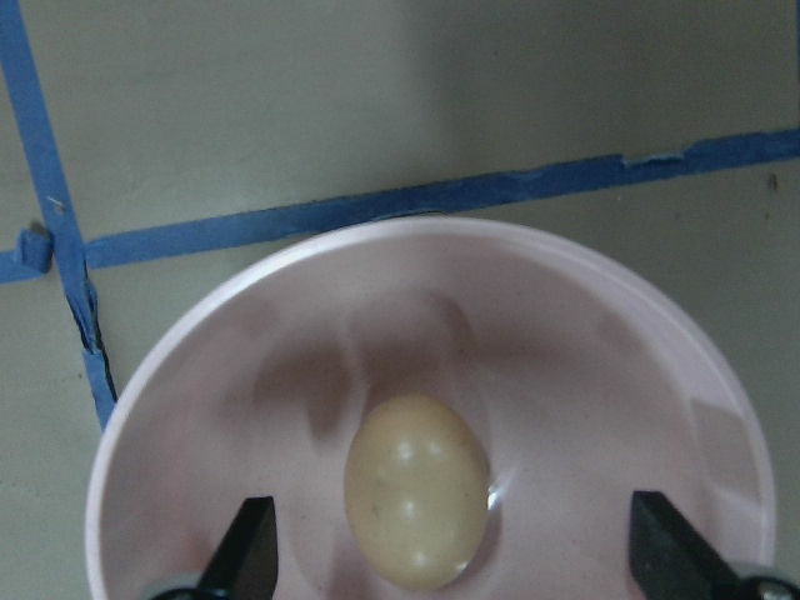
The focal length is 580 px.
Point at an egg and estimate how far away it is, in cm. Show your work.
Pixel: (418, 465)
Endpoints: (345, 491), (486, 491)
Span in the image = 486 − 345 = 141 px
True span ≈ 4.0 cm
Distance = focal length × true span / span in the image = 580 × 4.0 / 141 = 16.5 cm
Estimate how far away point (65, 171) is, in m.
0.18
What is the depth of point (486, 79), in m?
0.17
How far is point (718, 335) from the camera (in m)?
0.19
